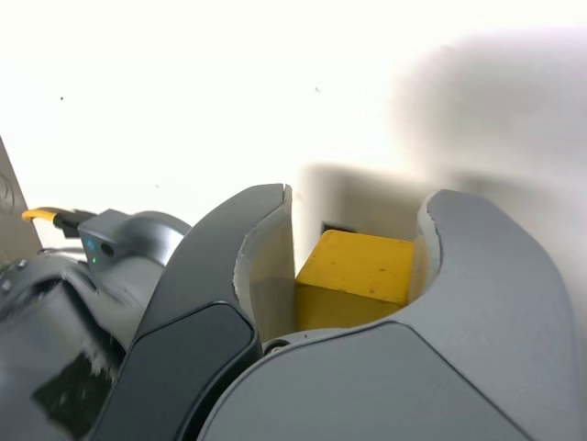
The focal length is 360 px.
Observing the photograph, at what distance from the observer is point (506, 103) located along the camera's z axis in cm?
14.2

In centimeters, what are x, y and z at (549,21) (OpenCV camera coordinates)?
(9.2, -7.0, 12.6)

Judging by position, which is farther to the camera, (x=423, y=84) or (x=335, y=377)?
(x=423, y=84)

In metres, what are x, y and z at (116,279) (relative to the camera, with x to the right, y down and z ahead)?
(-0.109, 0.037, 0.222)

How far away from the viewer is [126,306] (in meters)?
0.211

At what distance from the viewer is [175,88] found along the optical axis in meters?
0.201

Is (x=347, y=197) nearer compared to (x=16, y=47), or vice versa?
(x=347, y=197)

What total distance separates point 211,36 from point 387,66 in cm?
8.9

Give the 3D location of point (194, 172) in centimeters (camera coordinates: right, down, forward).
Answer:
(-6.0, -3.0, 22.3)

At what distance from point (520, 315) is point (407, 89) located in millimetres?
119

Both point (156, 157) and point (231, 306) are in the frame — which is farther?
point (156, 157)

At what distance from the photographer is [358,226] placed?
0.195 metres

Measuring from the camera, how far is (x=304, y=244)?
21.6 centimetres

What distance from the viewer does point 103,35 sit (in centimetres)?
20.3

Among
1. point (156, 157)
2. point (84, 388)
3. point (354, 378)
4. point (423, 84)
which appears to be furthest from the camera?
point (156, 157)

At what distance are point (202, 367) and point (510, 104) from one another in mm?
149

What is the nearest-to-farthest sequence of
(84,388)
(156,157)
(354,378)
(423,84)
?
(354,378), (423,84), (84,388), (156,157)

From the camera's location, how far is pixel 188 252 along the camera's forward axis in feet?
0.290

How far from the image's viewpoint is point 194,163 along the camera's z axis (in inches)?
8.66

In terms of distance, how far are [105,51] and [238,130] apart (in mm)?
94

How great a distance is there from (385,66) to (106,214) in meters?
0.221

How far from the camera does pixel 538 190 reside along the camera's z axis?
0.498 ft

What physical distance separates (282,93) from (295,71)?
0.041ft
